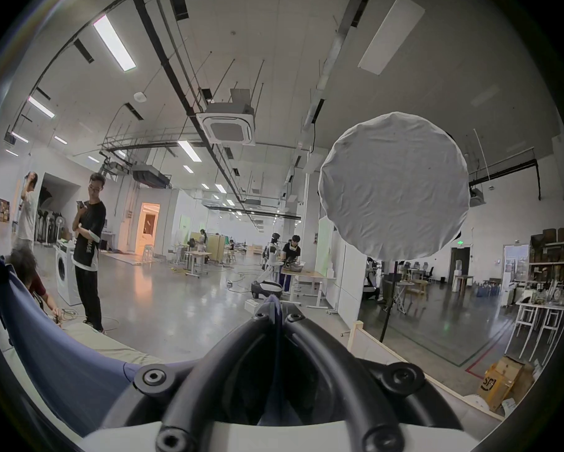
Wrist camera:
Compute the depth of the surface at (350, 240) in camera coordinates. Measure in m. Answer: 1.036 m.
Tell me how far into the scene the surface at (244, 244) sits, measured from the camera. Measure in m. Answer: 7.219 m.
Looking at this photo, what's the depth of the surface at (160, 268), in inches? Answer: 188.3 in.
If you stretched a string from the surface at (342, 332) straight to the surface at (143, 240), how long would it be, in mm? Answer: 7645 mm.
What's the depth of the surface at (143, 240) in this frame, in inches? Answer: 229.0 in.
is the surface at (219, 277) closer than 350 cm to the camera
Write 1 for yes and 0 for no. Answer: 0
